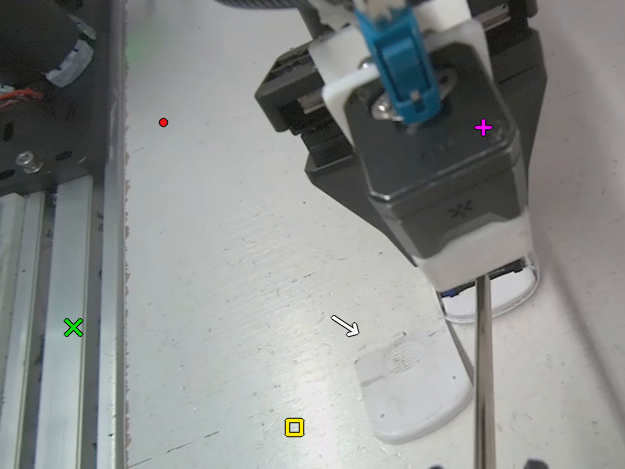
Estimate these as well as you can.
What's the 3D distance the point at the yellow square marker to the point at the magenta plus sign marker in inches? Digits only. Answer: 7.0
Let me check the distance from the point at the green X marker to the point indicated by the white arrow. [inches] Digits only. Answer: 6.2
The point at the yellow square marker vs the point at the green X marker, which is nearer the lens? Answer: point at the yellow square marker
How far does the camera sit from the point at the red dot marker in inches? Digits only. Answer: 13.5
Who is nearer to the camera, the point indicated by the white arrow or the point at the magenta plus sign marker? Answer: point at the magenta plus sign marker
